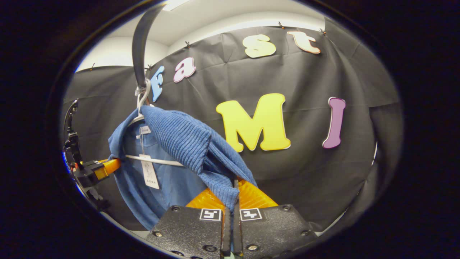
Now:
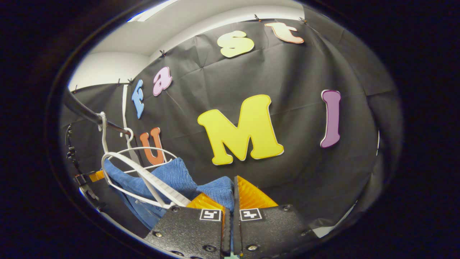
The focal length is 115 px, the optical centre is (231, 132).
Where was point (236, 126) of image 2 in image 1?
[251, 117]
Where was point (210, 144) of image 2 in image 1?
[225, 131]
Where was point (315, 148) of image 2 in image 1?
[317, 148]
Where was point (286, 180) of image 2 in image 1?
[288, 174]
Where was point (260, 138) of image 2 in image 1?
[271, 131]
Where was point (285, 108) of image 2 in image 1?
[296, 108]
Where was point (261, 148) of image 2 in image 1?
[271, 140]
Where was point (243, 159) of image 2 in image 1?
[252, 149]
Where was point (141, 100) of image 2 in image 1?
[159, 84]
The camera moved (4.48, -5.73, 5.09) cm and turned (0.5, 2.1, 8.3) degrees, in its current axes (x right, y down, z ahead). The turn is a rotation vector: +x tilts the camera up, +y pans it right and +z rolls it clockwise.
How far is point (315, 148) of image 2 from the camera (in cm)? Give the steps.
Same point in image 1: (317, 148)
Lens distortion: too large to triangulate
Depth by eye ~ 42.2 cm
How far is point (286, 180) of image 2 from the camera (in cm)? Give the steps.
Same point in image 1: (288, 174)
Lens distortion: too large to triangulate
Depth by eye ~ 48.1 cm
